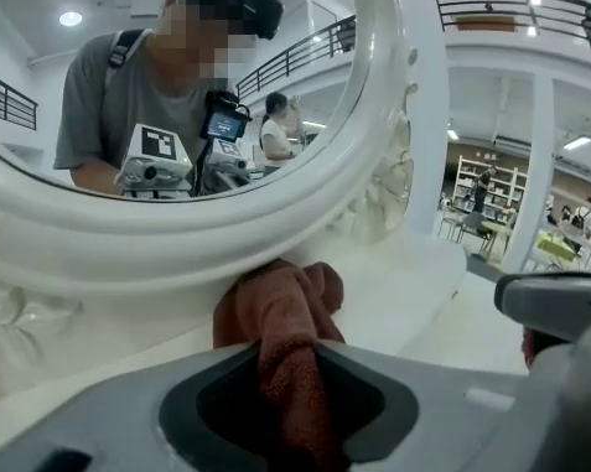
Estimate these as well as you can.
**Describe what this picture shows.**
A gripper holds a reddish-brown cloth in front of a white-framed mirror that reflects a person in a grey T-shirt, with shelves, chairs and tables in the room behind.

**Tell me the distance from the viewpoint to the surface at (185, 342). Measure in mm.**
116 millimetres

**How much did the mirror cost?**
The photo doesn't show what the mirror cost, so I can't tell.

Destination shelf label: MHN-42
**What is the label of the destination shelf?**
The destination shelf label is MHN-42.

**which one closer to camera, the surface at (283, 176) or the surface at (139, 294)?**
the surface at (139, 294)

**Estimate how far from the lens the cloth at (291, 403) is. Measure in mm.**
73 millimetres

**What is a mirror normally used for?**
A mirror is normally used for looking at one's own reflection.

